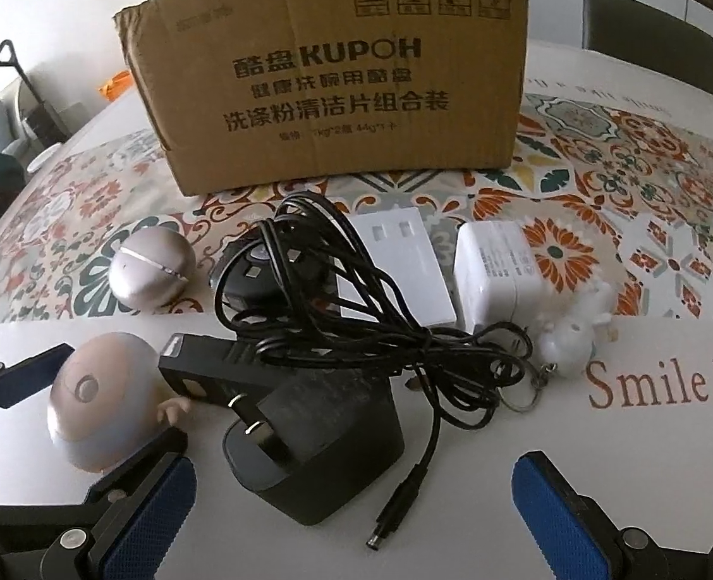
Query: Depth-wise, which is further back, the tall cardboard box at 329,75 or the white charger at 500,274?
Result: The tall cardboard box.
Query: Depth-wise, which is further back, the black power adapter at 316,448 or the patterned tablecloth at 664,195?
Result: The patterned tablecloth.
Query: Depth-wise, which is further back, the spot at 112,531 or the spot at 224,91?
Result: The spot at 224,91.
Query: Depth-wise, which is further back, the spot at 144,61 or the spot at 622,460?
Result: The spot at 144,61.
